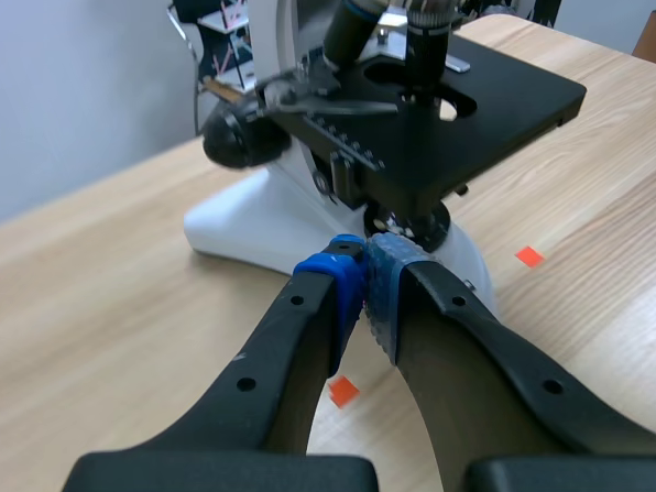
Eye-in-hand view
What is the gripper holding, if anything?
Nothing

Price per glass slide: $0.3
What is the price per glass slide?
$0.3

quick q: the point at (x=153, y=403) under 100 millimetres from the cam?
nope

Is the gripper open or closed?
The gripper is closed, with its fingertips together.

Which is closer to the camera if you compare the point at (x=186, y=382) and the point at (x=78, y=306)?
It's the point at (x=186, y=382).

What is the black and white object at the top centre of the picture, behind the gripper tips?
A microscope

